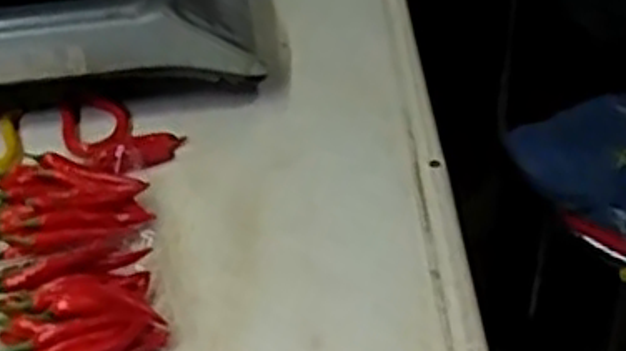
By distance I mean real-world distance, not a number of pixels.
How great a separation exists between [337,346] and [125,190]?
0.215m

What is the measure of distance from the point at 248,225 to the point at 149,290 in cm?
10.3

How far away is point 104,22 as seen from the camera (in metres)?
0.826

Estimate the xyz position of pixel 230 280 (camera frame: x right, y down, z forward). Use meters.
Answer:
(-0.054, 0.069, 0.658)

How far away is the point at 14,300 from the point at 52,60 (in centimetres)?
27.4

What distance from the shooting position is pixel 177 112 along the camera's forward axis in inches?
33.66

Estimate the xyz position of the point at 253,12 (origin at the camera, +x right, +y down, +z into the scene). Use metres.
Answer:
(-0.058, -0.162, 0.980)

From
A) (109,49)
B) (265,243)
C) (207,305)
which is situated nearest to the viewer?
(207,305)

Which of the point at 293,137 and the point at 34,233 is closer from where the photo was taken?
the point at 34,233

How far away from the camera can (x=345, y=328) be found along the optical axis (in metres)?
0.610

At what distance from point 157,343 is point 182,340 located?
0.050 ft

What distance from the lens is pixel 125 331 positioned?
0.591m

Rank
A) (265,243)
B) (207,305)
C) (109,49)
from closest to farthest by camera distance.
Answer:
1. (207,305)
2. (265,243)
3. (109,49)

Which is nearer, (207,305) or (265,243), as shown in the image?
(207,305)

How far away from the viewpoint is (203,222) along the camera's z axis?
28.52 inches

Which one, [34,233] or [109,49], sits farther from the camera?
[109,49]

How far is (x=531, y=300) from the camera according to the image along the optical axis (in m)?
1.483

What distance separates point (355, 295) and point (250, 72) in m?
0.285

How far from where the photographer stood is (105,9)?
2.723 ft

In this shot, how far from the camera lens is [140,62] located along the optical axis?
2.749 feet

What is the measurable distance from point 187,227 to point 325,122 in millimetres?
207

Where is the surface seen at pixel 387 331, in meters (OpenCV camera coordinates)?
(0.046, 0.097, 0.613)

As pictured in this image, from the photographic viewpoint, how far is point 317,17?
1.147 m
